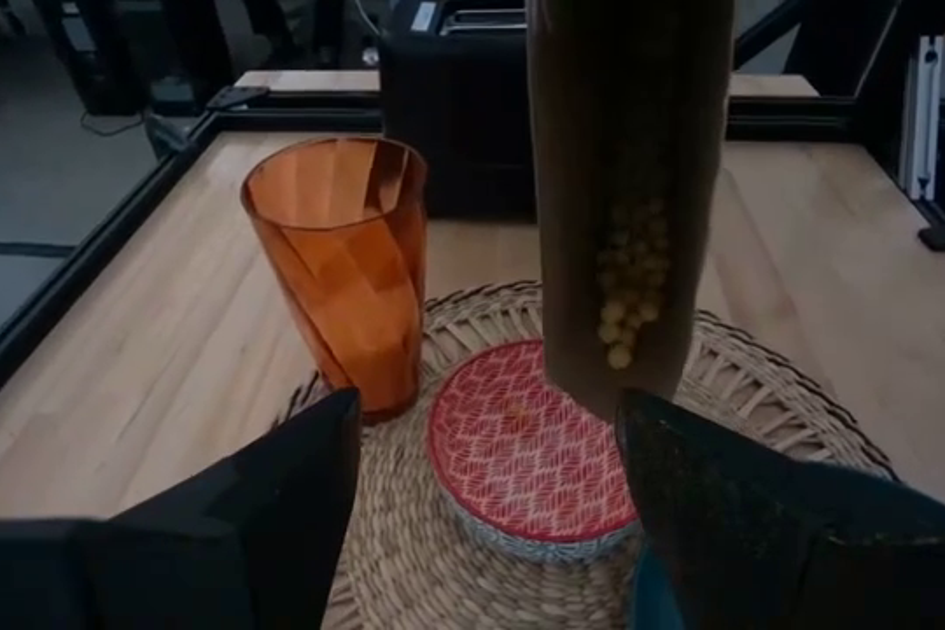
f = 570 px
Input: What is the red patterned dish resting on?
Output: A round woven placemat
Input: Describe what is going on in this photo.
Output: Two dark gripper fingers reach in over a table with a round woven mat, a red patterned bowl and an orange translucent tumbler. A tall dark container with small round yellowish things showing inside it is in front of the camera, above the edge of the bowl. A black appliance with a slot in its top stands at the back.
Input: Could you work out how far sideways the hand needs to shift to line up with the small red bowl seen at 531,459, in inches? Number only. Positive means right.
Output: +1.2
Input: Is the small red bowl seen at 531,459 beyond where the jaws end up after a 2.4 inches advance along their pointing direction?
Output: Yes
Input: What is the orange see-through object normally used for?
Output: It is a tumbler, normally used for holding a drink.
